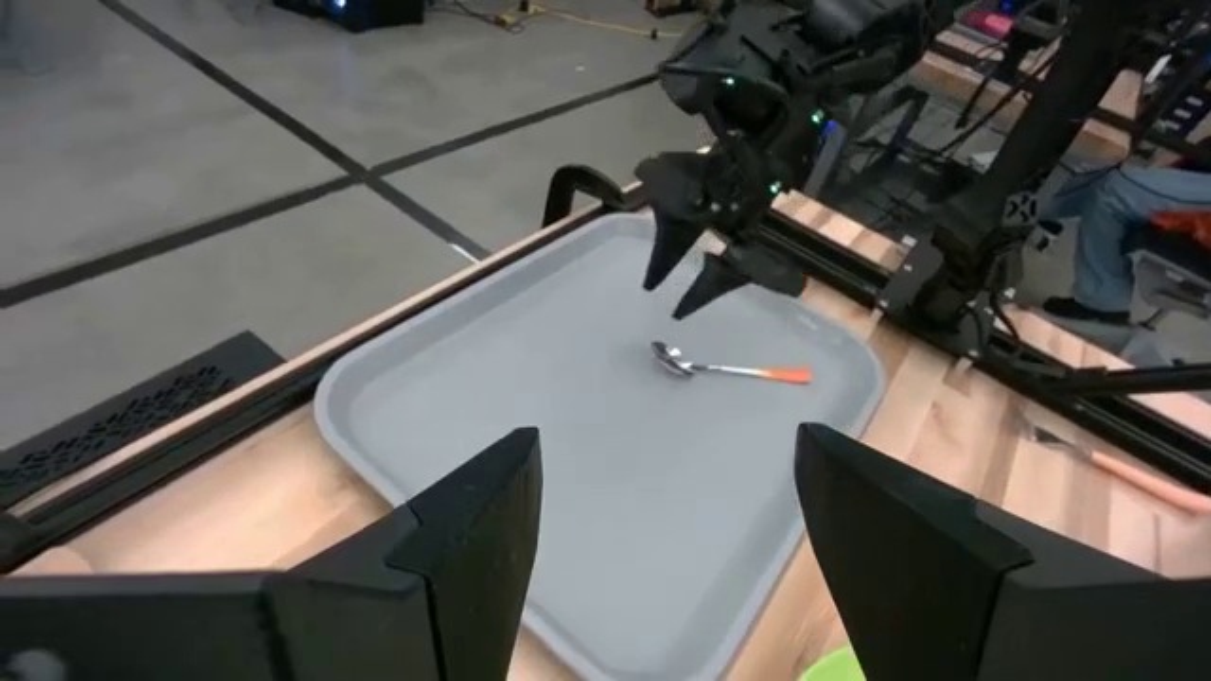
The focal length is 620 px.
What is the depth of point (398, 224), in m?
2.047
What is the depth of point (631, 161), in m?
2.723
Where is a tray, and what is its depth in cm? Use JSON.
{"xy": [670, 536], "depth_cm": 46.5}
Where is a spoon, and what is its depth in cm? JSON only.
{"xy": [670, 358], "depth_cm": 60.0}
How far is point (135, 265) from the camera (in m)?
1.670
